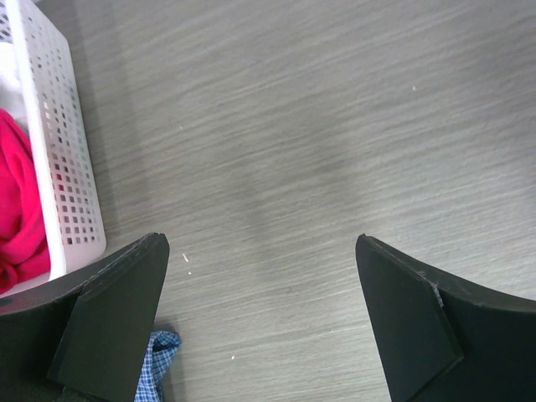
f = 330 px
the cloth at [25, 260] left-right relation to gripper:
Left
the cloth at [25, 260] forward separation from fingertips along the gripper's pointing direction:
0.096 m
